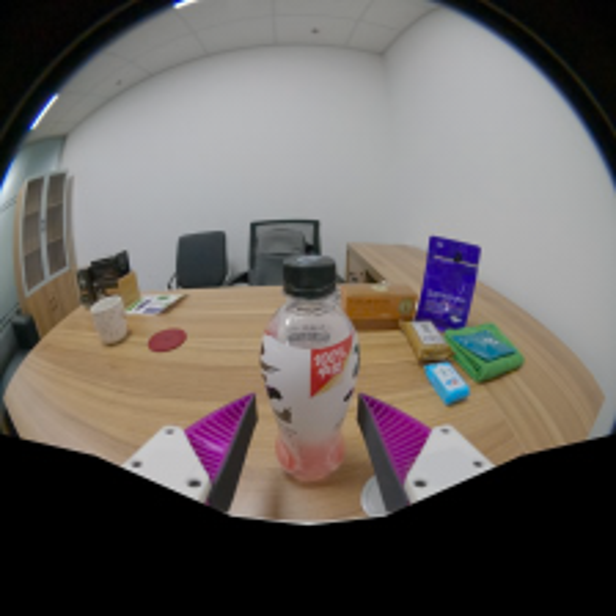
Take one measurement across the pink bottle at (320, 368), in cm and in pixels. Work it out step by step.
Real size: about 5.6 cm
Edges: (262, 368), (356, 368)
Size in the image = 356 - 262 = 94 px
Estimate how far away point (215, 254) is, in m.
1.48
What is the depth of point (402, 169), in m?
1.44
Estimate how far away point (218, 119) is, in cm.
130.3
